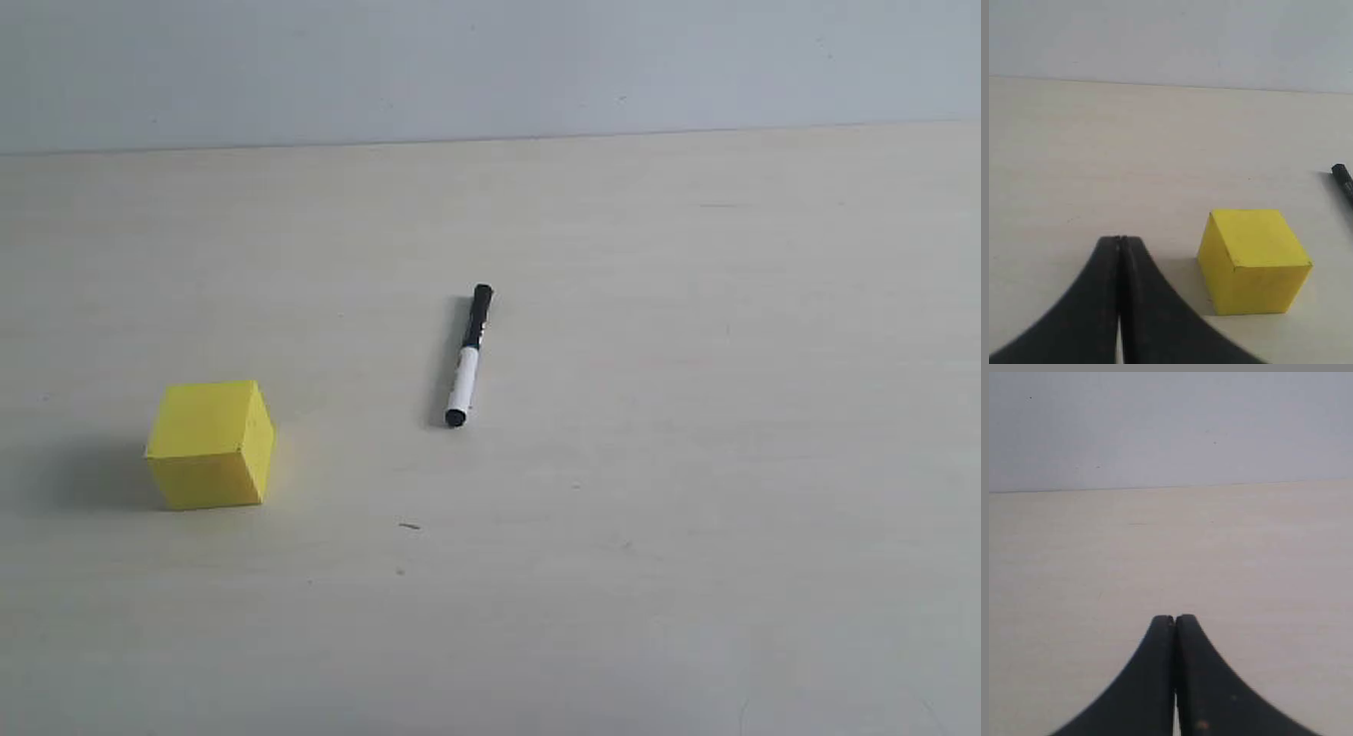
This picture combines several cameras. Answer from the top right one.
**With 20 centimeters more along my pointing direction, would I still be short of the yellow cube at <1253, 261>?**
No

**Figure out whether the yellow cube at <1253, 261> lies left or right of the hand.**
right

